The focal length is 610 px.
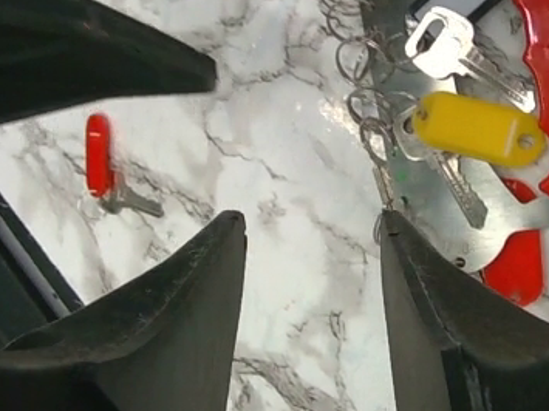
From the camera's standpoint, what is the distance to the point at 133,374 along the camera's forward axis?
70 millimetres

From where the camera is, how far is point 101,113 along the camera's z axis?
0.36 m

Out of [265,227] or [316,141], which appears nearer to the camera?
[316,141]

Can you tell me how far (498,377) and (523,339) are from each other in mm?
32

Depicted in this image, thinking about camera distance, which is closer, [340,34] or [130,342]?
[130,342]

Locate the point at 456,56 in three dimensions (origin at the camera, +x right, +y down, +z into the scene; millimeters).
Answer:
(72, -58, 228)

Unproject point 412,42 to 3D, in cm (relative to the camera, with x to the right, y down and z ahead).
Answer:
(5.6, -6.6, 23.7)

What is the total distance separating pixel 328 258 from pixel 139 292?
7.37 inches

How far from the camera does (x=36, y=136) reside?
1.323 ft

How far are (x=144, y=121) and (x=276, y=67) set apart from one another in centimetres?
9.4

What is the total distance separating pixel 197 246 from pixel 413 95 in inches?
5.96

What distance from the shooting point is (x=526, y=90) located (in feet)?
0.71

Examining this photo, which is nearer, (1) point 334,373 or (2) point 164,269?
(2) point 164,269

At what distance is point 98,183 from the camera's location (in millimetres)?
363

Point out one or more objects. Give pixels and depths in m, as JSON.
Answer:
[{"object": "red-headed key", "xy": [99, 156], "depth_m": 0.360}]

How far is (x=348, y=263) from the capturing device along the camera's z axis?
0.897 feet

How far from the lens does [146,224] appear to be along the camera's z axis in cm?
35.0

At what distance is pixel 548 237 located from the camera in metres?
0.22
